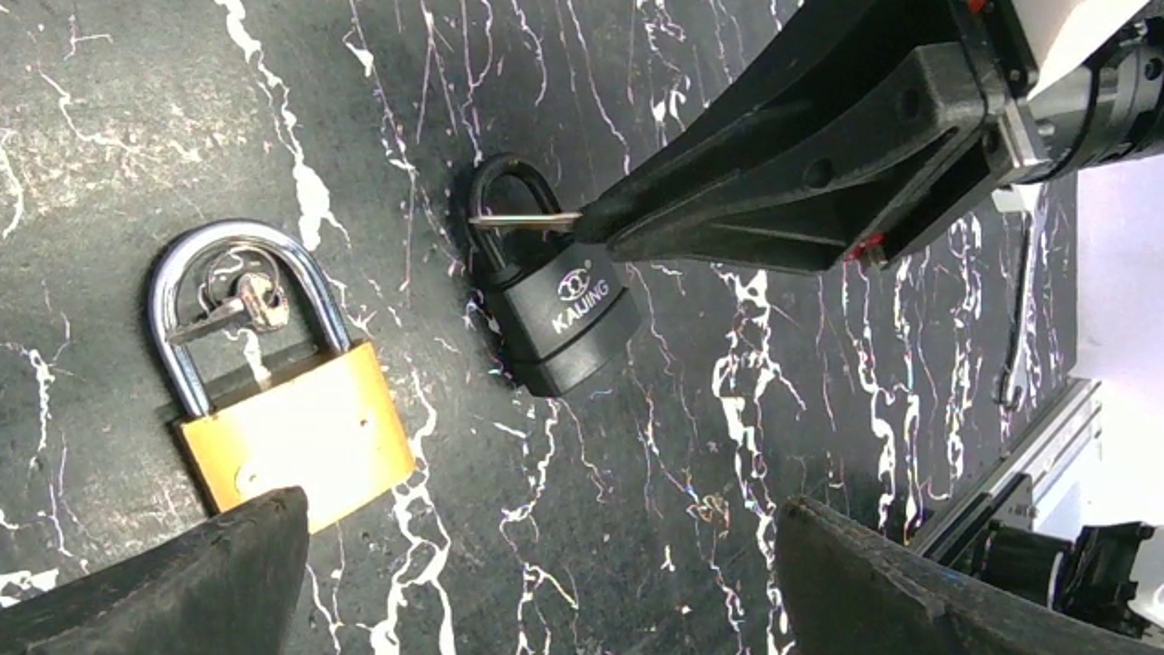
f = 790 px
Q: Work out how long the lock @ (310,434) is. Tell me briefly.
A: 9.9 centimetres end to end.
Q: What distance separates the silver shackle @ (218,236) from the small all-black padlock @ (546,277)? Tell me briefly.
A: Approximately 11.5 centimetres.
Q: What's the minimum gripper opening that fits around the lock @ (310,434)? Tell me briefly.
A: Somewhere near 5.8 centimetres.
